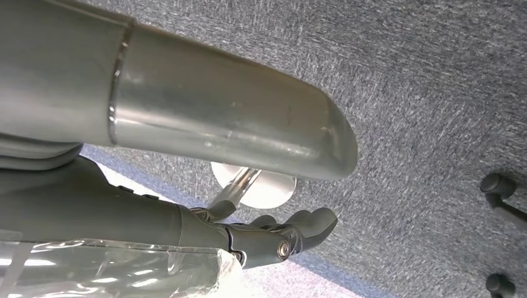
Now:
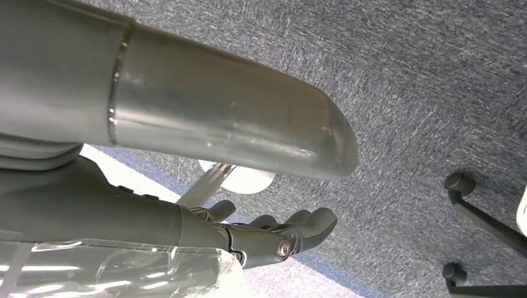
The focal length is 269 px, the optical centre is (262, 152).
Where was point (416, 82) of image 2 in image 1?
[440, 80]
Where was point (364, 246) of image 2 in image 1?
[394, 258]
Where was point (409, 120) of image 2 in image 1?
[435, 120]
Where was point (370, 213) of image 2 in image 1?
[399, 222]
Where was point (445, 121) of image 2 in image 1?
[475, 119]
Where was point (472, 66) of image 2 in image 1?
[501, 58]
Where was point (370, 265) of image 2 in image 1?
[403, 279]
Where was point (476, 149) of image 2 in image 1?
[513, 147]
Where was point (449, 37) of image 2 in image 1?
[472, 30]
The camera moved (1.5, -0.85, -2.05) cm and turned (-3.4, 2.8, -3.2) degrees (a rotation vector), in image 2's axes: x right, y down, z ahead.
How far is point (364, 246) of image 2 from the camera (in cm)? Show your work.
In image 1: (394, 258)
Lens distortion: small
Without the rotation = (394, 258) rotated by (3.4, -2.8, 3.2) degrees = (370, 244)
Parallax in x = 370 − 364 = 6 px, too small to triangulate
Estimated depth ≈ 89.1 cm
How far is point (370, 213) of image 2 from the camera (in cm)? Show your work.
In image 1: (399, 222)
Lens distortion: small
Without the rotation = (399, 222) rotated by (3.4, -2.8, 3.2) degrees = (378, 211)
Parallax in x = 378 − 370 = 8 px, too small to triangulate
Estimated depth ≈ 81.2 cm
